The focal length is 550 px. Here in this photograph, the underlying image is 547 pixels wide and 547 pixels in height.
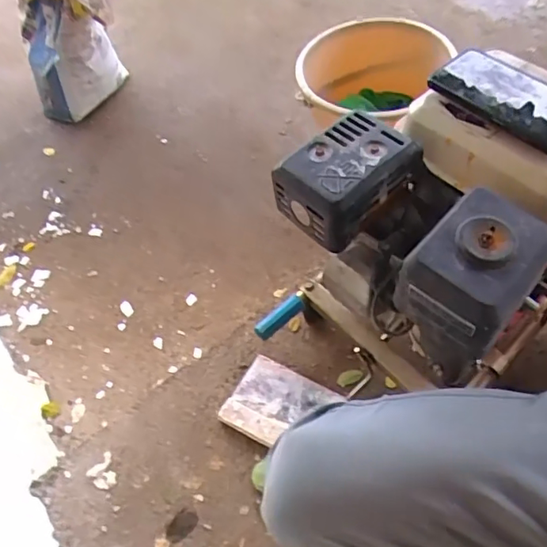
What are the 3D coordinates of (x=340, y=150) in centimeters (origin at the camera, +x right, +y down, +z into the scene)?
(6.8, -12.3, 53.8)

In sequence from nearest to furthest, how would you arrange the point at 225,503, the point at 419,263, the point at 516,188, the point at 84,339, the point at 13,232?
the point at 419,263 → the point at 516,188 → the point at 225,503 → the point at 84,339 → the point at 13,232

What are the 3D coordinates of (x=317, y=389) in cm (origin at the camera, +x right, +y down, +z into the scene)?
(6.4, 16.7, 80.2)

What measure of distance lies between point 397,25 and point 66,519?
3.223 ft

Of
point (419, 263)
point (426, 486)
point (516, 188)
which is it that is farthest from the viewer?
point (516, 188)

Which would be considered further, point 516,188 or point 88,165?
point 88,165

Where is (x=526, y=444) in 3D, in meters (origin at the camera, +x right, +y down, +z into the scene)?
(0.200, 0.134, 0.428)

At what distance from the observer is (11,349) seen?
112.1 cm

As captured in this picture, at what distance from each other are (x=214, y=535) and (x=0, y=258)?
0.837 metres

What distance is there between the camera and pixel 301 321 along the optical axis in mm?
862

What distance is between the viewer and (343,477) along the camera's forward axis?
424 mm

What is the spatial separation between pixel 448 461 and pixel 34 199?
1.192m

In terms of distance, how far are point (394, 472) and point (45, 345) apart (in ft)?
2.871

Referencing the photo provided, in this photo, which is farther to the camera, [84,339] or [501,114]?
[84,339]

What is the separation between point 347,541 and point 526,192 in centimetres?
34.9

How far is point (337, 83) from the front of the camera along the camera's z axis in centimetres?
123.8

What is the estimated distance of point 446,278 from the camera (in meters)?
0.448

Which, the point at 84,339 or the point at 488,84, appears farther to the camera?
the point at 84,339

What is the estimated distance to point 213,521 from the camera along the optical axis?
28.68 inches

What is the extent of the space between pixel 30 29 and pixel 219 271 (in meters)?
0.812

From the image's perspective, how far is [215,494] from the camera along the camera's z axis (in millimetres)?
747

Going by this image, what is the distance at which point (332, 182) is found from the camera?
52.4 centimetres

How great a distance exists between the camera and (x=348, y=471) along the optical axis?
42.7 centimetres
